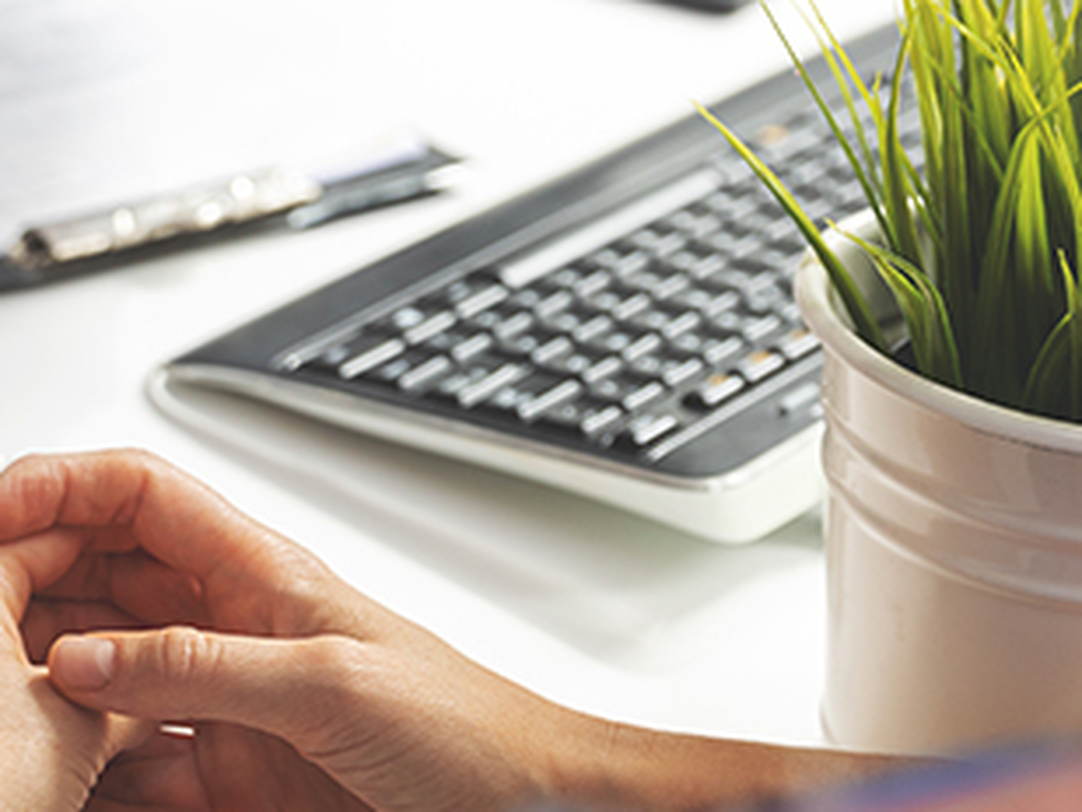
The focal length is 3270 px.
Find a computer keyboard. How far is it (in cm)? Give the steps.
Position in the image: (597, 323)
Edges: (169, 386), (912, 134)
Apparent size = sqrt((912 - 169)^2 + (386 - 134)^2) = 785 px
Physical size: about 19.8 cm
Distance = focal length * physical size / apparent size = 3270 * 19.8 / 785 = 82.5 cm
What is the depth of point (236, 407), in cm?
83.3
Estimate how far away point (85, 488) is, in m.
0.721
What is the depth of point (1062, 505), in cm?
65.6
